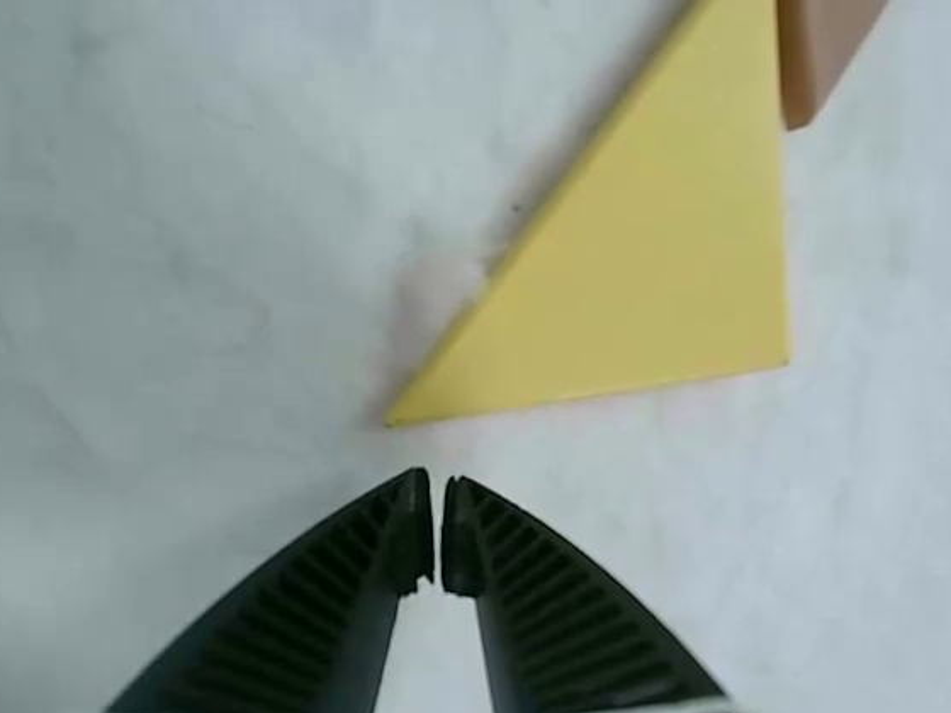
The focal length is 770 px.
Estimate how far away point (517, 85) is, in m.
0.132
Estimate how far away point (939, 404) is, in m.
0.154
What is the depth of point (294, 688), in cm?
8.6
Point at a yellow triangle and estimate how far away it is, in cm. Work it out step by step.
Pixel: (668, 255)
Opposite edges: (554, 192), (779, 364)
Size in pixels = √((779 − 554)² + (364 − 192)²) = 283 px
Physical size ≈ 5.2 cm
Depth = focal length × physical size / size in pixels = 770 × 5.2 / 283 = 14.1 cm
